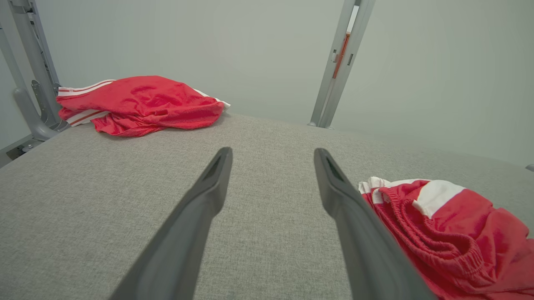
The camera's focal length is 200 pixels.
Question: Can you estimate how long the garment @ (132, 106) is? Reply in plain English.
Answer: Maybe 0.262 metres.

